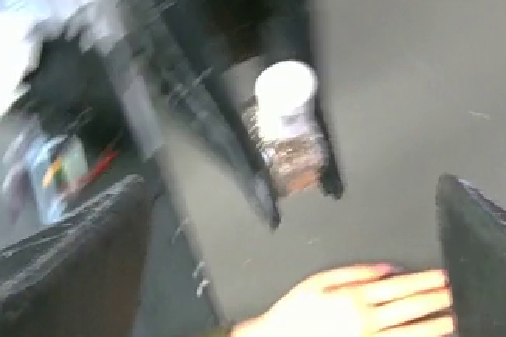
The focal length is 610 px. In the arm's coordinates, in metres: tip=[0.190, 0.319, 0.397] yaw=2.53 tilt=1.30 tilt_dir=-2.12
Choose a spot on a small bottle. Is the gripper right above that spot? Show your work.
Small bottle: at (287, 132)
Going straight down, the gripper lands at: (399, 318)
Error right in the image ~ -0.015 m
Error up in the image ~ 0.037 m
Image right, in the arm's axes = (cos(yaw), sin(yaw)) = (cos(2.53), sin(2.53)) = (-0.819, 0.574)
Image up, in the arm's axes = (-sin(yaw), cos(yaw)) = (-0.574, -0.819)
Move = error right * image right + error up * image up = -0.015 * (-0.819, 0.574) + 0.037 * (-0.574, -0.819) = (-0.009, -0.039) m
Goal = tip + move = (0.190, 0.319) + (-0.009, -0.039) = (0.181, 0.280) m
Distance to move = sqrt((-0.009)**2 + (-0.039)**2) = 0.040 m
Lined up (within 0.02 m)? 0.040 >= 0.02, so no
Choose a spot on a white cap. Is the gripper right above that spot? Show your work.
White cap: at (287, 84)
Going straight down, the gripper lands at: (399, 318)
Error right in the image ~ -0.011 m
Error up in the image ~ 0.047 m
Image right, in the arm's axes = (cos(yaw), sin(yaw)) = (cos(2.53), sin(2.53)) = (-0.819, 0.574)
Image up, in the arm's axes = (-sin(yaw), cos(yaw)) = (-0.574, -0.819)
Move = error right * image right + error up * image up = -0.011 * (-0.819, 0.574) + 0.047 * (-0.574, -0.819) = (-0.018, -0.045) m
Goal = tip + move = (0.190, 0.319) + (-0.018, -0.045) = (0.172, 0.274) m
Distance to move = sqrt((-0.018)**2 + (-0.045)**2) = 0.048 m
Lined up (within 0.02 m)? 0.048 >= 0.02, so no
